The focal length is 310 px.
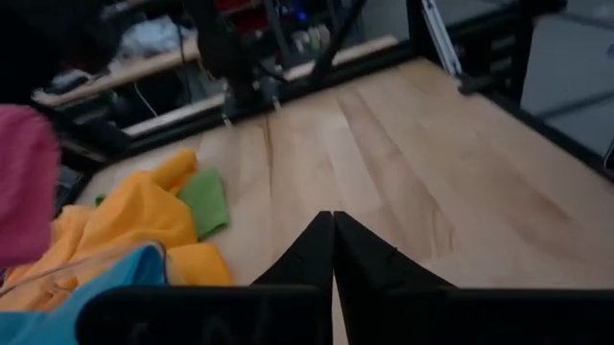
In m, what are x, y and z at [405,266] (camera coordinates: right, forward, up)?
(0.021, 0.067, -0.020)

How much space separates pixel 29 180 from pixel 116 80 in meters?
1.915

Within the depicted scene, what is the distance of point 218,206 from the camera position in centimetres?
42.3

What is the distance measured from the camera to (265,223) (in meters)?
0.382

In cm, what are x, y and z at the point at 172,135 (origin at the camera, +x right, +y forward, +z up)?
(-29.0, 65.4, 8.4)

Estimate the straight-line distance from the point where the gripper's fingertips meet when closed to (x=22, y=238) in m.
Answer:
0.161

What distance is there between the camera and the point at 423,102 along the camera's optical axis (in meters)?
0.488

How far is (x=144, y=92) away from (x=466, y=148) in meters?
2.355

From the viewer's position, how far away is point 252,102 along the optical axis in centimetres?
62.6

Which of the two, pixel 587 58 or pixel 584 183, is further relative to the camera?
pixel 587 58

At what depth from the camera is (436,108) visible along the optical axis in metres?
0.463

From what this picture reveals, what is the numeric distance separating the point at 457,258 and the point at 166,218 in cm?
32.8

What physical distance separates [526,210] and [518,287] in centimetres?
8.4

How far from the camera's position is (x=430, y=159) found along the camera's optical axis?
38.4 cm

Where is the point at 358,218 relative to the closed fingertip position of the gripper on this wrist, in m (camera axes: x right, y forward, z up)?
(0.044, 0.236, -0.029)

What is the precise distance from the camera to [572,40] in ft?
6.785

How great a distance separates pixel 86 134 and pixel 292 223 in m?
0.219

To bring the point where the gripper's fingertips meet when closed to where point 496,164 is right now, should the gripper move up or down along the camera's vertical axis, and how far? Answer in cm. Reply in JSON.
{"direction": "up", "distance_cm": 3.1}

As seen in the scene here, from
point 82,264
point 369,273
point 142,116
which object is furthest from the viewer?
point 142,116

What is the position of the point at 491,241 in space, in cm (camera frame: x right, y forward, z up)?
(16.5, 27.8, -5.9)

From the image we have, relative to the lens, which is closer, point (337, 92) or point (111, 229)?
point (111, 229)

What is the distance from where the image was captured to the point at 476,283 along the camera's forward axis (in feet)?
0.833

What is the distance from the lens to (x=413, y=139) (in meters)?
0.425

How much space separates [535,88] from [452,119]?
1793 millimetres

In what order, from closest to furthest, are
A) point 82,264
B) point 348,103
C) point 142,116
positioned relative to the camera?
1. point 82,264
2. point 348,103
3. point 142,116

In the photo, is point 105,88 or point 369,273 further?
point 105,88

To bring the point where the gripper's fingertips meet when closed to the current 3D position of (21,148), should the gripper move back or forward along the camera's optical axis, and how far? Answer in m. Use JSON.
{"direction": "forward", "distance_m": 0.048}
